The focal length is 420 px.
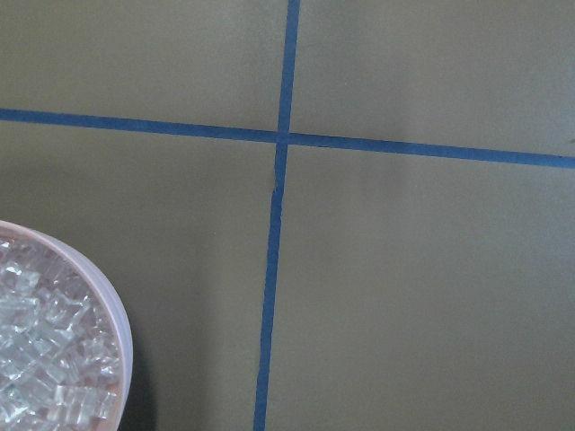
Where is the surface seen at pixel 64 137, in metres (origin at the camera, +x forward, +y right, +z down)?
(0.352, -0.190, -0.065)

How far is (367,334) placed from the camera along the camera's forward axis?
0.36 metres

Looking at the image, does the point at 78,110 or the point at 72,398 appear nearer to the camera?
the point at 72,398

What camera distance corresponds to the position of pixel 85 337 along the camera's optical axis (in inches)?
11.83

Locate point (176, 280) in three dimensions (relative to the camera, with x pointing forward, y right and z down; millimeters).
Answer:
(356, -96, 57)

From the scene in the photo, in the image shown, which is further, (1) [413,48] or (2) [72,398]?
(1) [413,48]

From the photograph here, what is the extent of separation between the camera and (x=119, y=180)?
0.35 meters

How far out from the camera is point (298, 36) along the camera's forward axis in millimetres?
360

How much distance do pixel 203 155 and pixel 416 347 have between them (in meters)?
0.25

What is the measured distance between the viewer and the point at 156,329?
35.5 centimetres

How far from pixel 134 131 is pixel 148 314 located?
0.515 feet

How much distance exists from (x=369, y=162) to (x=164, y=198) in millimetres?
180

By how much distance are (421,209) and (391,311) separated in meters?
0.09

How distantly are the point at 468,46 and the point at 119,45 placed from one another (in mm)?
303

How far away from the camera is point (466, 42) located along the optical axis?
1.197 feet

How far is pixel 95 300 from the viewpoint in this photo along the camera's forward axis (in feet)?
0.99

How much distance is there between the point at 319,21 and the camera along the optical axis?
360 mm

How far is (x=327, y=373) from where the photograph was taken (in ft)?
1.18

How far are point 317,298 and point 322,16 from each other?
245 millimetres

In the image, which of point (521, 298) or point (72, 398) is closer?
point (72, 398)

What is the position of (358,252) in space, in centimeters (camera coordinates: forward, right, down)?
(36.2, 6.1, 3.4)
